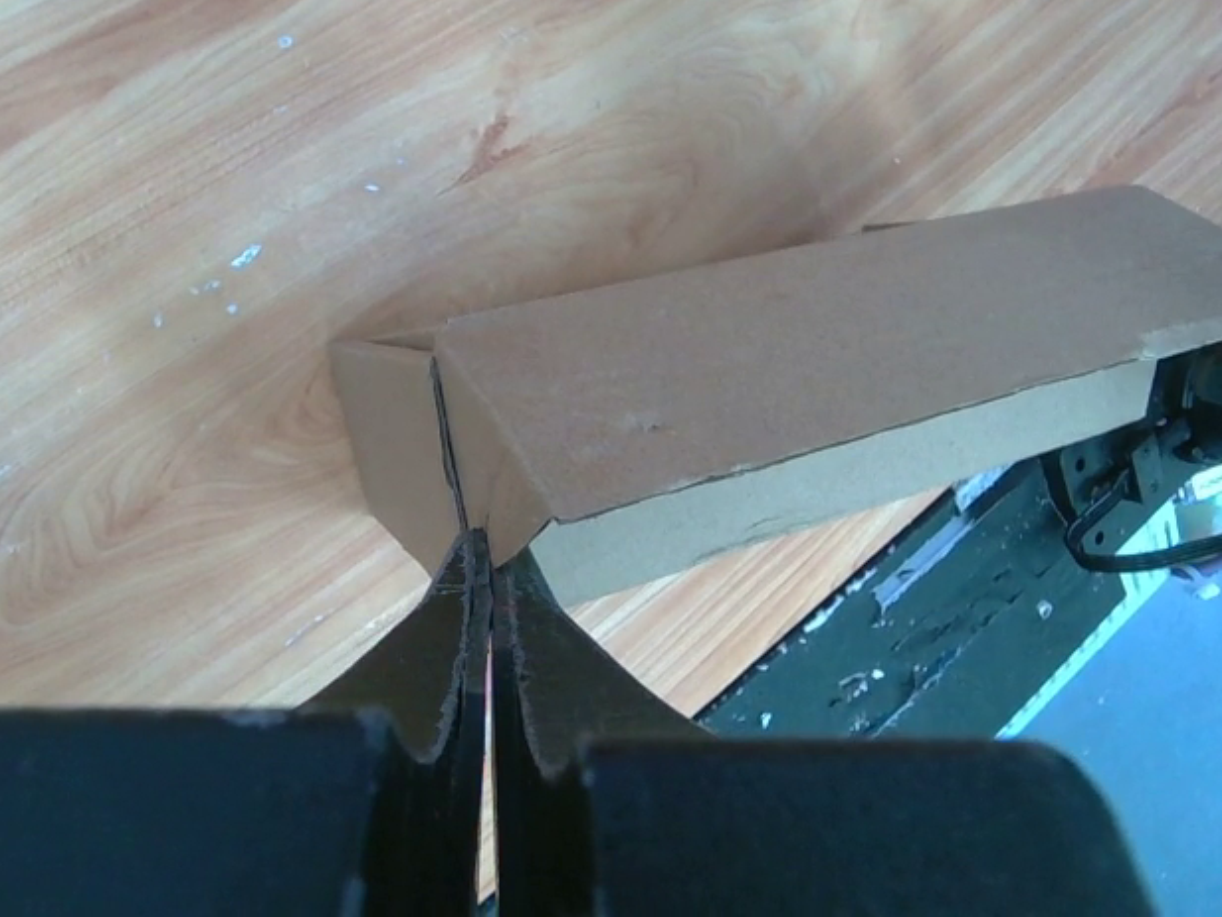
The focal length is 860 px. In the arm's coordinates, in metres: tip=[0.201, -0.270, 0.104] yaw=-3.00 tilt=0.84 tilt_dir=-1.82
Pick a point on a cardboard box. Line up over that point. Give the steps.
Cardboard box: at (719, 403)
Spot straight below the gripper: (381, 485)
Error right in the image: about 0.036 m
Error up in the image: about 0.026 m
Image right, in the arm's axes = (cos(yaw), sin(yaw)) = (cos(-3.00), sin(-3.00)) = (-0.990, -0.141)
Image up, in the arm's axes = (-sin(yaw), cos(yaw)) = (0.141, -0.990)
Move = error right * image right + error up * image up = 0.036 * (-0.990, -0.141) + 0.026 * (0.141, -0.990) = (-0.032, -0.031) m
Goal = tip + move = (0.201, -0.270) + (-0.032, -0.031) = (0.169, -0.301) m
Length of the move = sqrt((-0.032)^2 + (-0.031)^2) = 0.045 m
Already lined up (within 0.02 m)? 0.045 >= 0.02, so no
